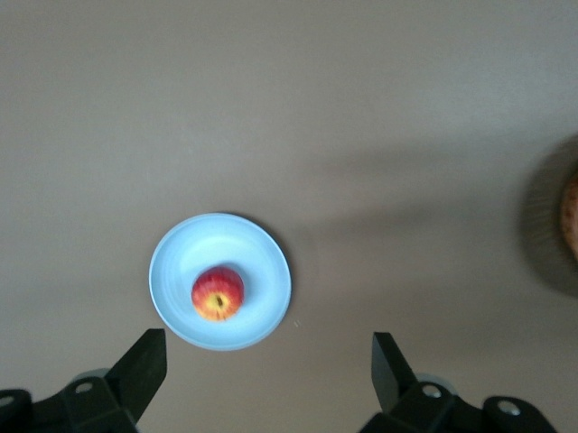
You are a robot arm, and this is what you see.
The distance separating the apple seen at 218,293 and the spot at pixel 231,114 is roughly 24 centimeters.
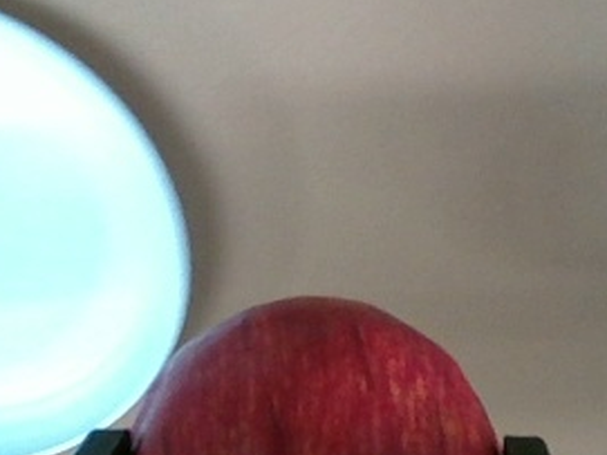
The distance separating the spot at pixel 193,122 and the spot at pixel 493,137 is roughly 11 centimeters.
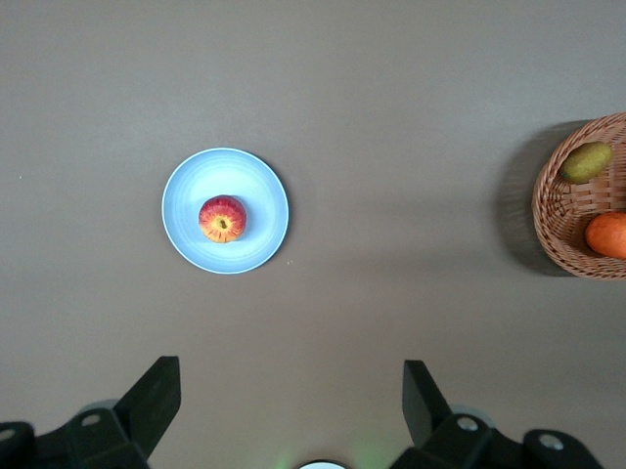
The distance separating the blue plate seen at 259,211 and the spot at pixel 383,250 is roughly 21 centimeters.
